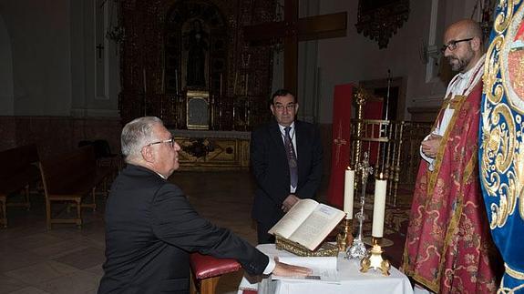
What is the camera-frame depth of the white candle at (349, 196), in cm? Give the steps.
Edge pixels: (349, 166), (346, 219)
Real span parallel to the image plane ≈ 28.3 cm
Span in pixels = sqrt((349 - 346)^2 + (219 - 166)^2) = 53 px
Focal length ≈ 380 px
Distance = focal length * real span / span in pixels = 380 * 28.3 / 53 = 202.9 cm
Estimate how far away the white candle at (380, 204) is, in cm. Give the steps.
Edge pixels: (381, 178), (377, 237)
Real span parallel to the image plane ≈ 28.8 cm
Span in pixels = sqrt((381 - 377)^2 + (237 - 178)^2) = 59 px
Distance = focal length * real span / span in pixels = 380 * 28.8 / 59 = 185.5 cm
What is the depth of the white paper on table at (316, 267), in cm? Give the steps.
Edge pixels: (271, 276), (339, 277)
Real span parallel to the image plane ≈ 33.2 cm
Span in pixels = sqrt((339 - 271)^2 + (277 - 276)^2) = 68 px
Distance = focal length * real span / span in pixels = 380 * 33.2 / 68 = 185.5 cm
